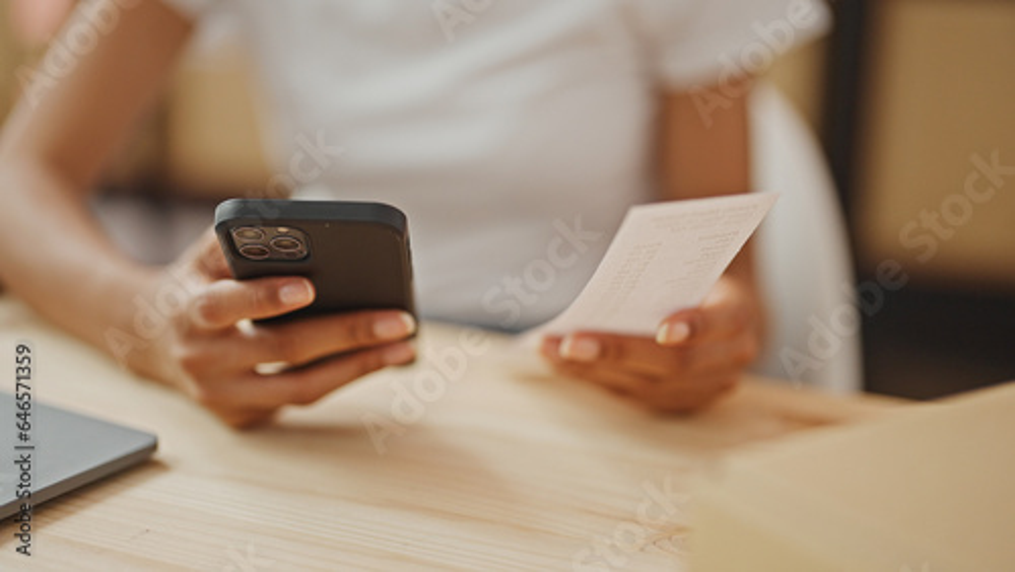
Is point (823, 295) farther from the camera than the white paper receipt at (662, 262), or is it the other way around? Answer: Point (823, 295) is farther.
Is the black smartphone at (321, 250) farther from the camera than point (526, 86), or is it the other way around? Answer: Point (526, 86) is farther.
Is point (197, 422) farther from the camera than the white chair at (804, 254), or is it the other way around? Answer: The white chair at (804, 254) is farther.
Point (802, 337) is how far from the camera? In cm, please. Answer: Point (802, 337) sits about 91.1 centimetres away.
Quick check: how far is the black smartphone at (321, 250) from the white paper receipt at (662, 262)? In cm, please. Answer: Looks like 13.8 centimetres.
